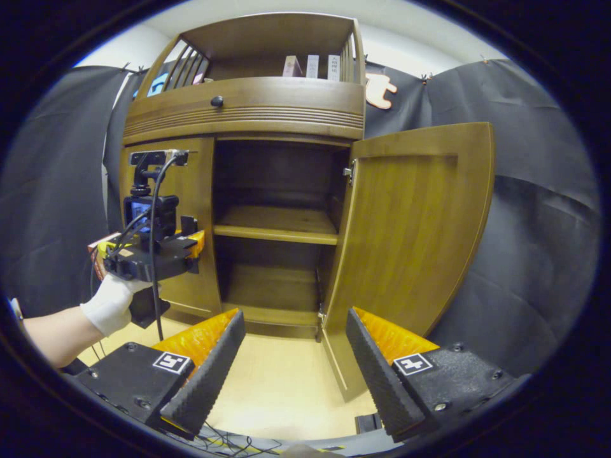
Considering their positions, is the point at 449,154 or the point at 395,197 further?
the point at 395,197

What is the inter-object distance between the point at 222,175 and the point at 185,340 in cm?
74.7

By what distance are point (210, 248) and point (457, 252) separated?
445mm

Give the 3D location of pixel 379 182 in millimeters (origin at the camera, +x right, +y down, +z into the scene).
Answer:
(108, -77, 276)

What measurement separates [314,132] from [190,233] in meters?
0.330

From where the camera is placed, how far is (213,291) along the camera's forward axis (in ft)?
1.513

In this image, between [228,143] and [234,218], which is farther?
[234,218]

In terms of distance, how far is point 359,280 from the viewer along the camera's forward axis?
1.077ft

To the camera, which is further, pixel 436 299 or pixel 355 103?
pixel 355 103

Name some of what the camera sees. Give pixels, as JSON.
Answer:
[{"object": "bare forearm", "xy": [49, 337]}]

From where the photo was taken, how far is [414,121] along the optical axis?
0.866m

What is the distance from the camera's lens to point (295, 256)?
837 millimetres

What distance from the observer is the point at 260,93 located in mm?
313

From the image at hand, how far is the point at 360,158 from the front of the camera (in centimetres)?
33.7

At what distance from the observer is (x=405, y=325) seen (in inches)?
7.19

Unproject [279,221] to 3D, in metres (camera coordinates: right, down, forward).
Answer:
(-0.069, -0.024, 0.526)

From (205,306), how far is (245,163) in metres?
0.582

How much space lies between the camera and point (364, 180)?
0.329m
